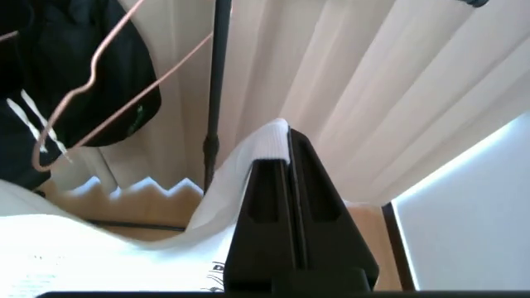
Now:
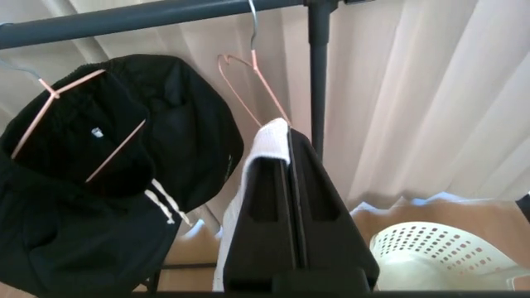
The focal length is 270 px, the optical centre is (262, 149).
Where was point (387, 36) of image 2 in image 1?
[308, 27]
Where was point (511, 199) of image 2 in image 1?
[379, 204]
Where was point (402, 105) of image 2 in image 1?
[311, 98]
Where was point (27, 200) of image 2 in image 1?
out of view
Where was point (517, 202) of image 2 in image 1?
[382, 208]
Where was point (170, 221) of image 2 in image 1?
[41, 149]
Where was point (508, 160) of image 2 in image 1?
[382, 170]
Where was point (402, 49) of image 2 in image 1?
[319, 45]
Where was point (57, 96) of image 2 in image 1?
out of view
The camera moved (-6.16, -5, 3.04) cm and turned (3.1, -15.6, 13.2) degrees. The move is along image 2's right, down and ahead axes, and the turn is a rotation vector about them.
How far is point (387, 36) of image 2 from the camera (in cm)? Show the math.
In image 1: (308, 27)
Lens distortion: small
Corrected for the turn = (308, 27) rotated by (-3.1, 15.6, -13.2) degrees = (356, 20)
Parallax in x = 356 - 387 = -31 px
Pixels from centre = 356 - 262 = 94 px
Depth = (focal length · move right - pixels from centre · move ahead) / parallax = (270 · (-6.16) - 94 · 3.04) / (-31) = (-1663.2 - 285.76) / (-31) = -1948.96 / (-31) = 62.9 cm
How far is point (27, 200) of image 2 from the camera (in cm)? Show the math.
In image 1: out of view, so can't triangulate
Depth by eye ≈ 38.1 cm
